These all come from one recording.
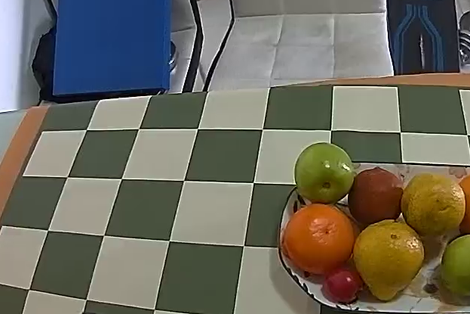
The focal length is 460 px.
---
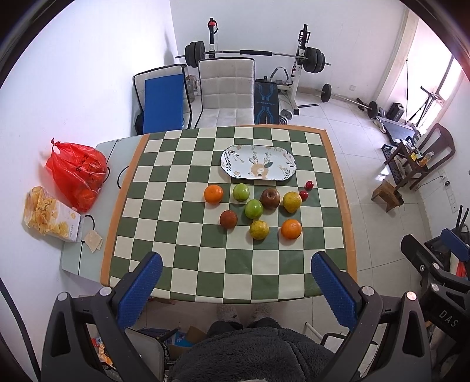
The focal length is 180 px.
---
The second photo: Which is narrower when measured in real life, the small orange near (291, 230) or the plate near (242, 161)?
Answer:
small orange
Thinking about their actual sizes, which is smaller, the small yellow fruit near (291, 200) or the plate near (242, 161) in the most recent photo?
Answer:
small yellow fruit
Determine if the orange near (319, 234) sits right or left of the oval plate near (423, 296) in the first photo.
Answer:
left
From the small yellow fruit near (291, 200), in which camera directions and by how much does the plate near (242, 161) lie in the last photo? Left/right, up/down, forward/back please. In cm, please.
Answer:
15.0 left, then 14.8 up, then 11.6 forward
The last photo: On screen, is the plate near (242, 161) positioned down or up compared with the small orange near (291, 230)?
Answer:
up
